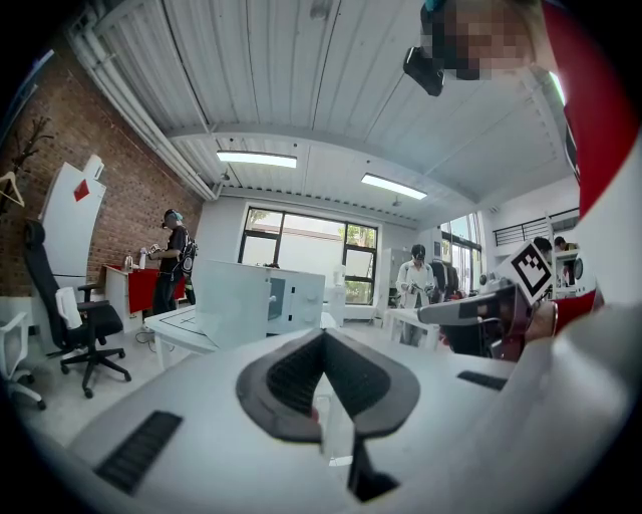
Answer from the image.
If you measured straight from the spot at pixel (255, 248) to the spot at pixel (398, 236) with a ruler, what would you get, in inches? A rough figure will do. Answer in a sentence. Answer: In the real scene, the spot at pixel (255, 248) and the spot at pixel (398, 236) are separated by 140 inches, point to point.
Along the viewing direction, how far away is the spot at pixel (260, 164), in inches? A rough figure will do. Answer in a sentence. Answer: The spot at pixel (260, 164) is at a depth of 89 inches.
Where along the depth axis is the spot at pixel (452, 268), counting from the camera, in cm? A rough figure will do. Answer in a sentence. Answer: The spot at pixel (452, 268) lies at roughly 347 centimetres from the camera.
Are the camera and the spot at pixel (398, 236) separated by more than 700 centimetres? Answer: No
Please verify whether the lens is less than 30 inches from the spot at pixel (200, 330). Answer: Yes
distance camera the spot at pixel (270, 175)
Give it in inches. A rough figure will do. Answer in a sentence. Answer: From where the picture was taken, the spot at pixel (270, 175) is about 102 inches away.
